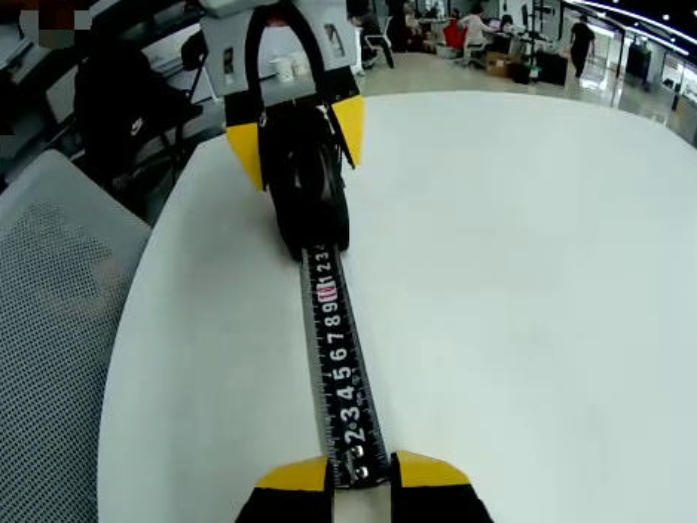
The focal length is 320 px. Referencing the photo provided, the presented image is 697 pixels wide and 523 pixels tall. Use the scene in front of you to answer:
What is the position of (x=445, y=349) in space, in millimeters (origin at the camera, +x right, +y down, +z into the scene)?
(50, 45, 152)

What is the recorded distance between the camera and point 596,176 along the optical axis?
0.866ft

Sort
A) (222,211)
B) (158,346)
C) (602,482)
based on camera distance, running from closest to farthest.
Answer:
(602,482)
(158,346)
(222,211)

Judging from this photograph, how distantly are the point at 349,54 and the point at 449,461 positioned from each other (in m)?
0.226

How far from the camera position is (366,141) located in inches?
13.47

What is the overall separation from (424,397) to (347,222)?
11.6 centimetres

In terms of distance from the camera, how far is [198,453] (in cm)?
12.7

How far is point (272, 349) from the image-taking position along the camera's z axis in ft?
0.548

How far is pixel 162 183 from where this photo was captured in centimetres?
113.8

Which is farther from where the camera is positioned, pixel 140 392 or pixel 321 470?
pixel 140 392

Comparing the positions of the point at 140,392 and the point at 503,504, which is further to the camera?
the point at 140,392

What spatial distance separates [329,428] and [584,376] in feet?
0.447

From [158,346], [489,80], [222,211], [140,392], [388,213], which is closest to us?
[140,392]

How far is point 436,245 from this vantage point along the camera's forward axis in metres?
0.207

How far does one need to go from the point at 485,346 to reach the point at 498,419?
0.133 feet

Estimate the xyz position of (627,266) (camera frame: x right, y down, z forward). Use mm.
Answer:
(213, -6, 171)

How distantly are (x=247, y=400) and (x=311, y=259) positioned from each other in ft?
0.305

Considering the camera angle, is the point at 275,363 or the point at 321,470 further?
the point at 275,363

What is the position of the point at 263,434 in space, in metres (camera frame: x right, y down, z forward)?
(-0.043, 0.083, 0.133)

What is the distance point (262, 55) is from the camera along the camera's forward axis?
940mm

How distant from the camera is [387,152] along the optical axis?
317mm

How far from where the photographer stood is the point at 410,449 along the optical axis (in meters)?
0.119

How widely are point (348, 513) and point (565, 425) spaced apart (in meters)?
0.112
